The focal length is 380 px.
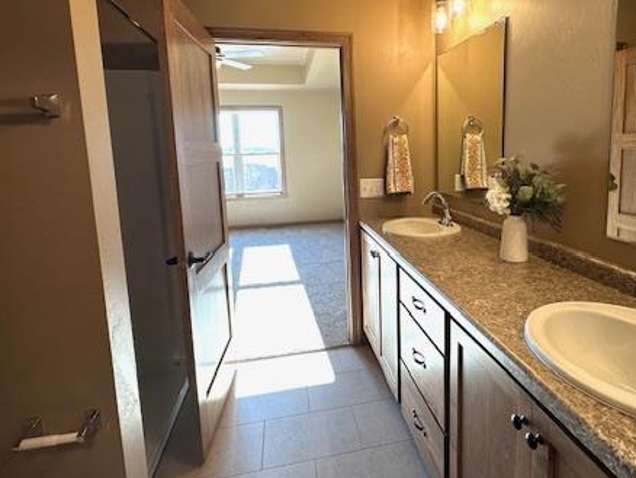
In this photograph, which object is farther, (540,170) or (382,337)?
(382,337)

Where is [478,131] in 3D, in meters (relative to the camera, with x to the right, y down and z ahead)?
(0.90, -0.60, 1.95)

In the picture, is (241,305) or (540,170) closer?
(540,170)

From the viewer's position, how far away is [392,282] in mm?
1887

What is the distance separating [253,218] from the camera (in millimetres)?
6853

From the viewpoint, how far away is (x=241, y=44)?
234 cm

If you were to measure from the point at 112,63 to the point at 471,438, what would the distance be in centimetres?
250

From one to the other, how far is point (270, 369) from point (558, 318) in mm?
1964

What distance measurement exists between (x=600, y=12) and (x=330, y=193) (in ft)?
19.1

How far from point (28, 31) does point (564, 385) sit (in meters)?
1.47

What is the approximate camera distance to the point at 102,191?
1133 mm

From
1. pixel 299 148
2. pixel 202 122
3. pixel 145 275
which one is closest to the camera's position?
pixel 202 122

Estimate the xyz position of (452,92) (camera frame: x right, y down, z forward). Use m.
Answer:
(0.86, -0.93, 2.21)

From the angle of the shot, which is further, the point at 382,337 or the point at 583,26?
the point at 382,337

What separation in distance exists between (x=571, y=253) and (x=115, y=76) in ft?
8.02

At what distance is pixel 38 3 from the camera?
0.97 metres

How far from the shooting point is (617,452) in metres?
0.58

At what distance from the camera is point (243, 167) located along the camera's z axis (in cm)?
664

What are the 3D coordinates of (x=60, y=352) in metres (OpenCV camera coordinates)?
(-0.69, 0.30, 1.18)

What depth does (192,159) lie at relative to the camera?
70.8 inches

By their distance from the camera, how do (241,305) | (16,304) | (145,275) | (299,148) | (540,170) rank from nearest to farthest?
(16,304)
(540,170)
(145,275)
(241,305)
(299,148)

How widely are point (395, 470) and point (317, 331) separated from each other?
1354 mm

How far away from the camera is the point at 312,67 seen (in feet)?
16.3
